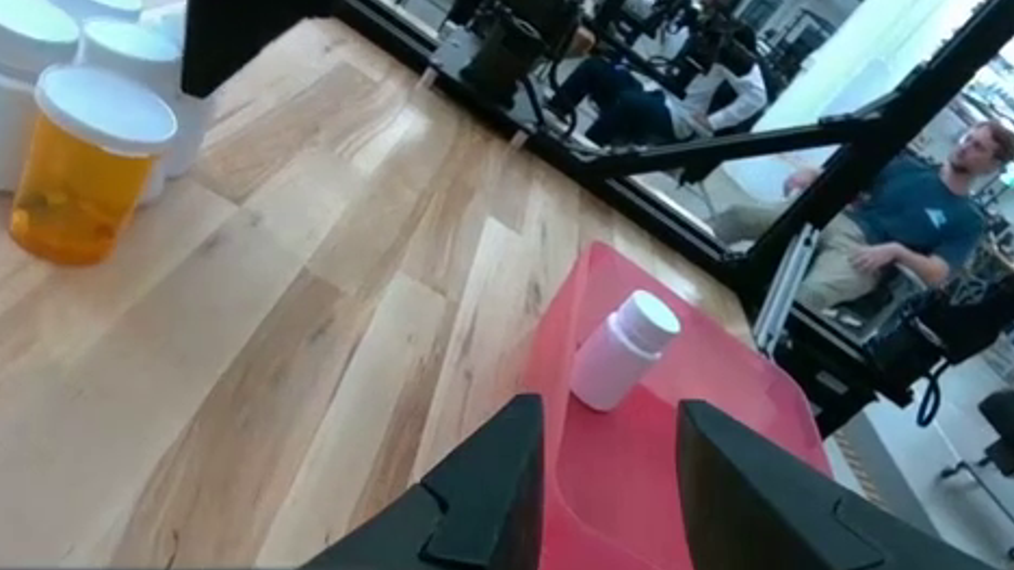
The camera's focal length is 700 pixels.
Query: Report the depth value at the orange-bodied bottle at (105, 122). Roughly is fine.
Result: The depth of the orange-bodied bottle at (105, 122) is 25 centimeters.
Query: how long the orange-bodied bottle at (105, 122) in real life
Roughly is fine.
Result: The span of the orange-bodied bottle at (105, 122) along its longest direction is 8 centimeters.
